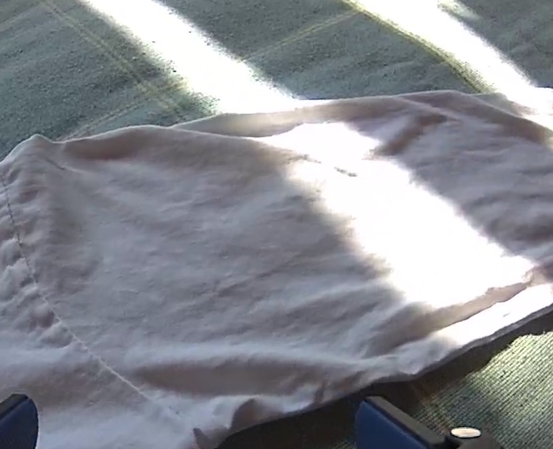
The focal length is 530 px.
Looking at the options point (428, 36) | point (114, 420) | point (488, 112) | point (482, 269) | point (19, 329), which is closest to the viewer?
point (114, 420)

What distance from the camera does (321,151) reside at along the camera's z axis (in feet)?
0.812

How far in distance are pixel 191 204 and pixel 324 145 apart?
7.0cm

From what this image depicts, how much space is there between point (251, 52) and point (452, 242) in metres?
0.161

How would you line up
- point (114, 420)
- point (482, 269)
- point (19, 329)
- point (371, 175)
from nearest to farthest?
point (114, 420) → point (19, 329) → point (482, 269) → point (371, 175)

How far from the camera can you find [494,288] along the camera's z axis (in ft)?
0.685

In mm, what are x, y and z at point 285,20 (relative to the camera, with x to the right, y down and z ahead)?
(8, -130, 324)

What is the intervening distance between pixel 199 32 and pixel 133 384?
0.727 ft

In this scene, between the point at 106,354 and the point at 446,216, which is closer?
the point at 106,354

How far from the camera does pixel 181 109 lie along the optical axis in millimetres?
271

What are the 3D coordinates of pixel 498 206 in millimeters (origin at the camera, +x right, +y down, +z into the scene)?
(106, -10, 240)

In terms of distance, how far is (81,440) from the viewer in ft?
0.542

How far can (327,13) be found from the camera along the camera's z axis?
13.01 inches

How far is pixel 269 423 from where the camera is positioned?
178 millimetres

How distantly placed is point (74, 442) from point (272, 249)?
107 millimetres

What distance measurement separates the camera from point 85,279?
203 millimetres

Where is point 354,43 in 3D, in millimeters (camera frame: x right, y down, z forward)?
(50, -110, 313)

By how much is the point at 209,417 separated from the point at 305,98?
0.177 m

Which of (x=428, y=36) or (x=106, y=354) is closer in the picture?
(x=106, y=354)

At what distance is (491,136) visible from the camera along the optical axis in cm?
26.9

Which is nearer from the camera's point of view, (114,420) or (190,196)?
(114,420)

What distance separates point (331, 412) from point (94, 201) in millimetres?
134

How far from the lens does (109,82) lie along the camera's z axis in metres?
0.284
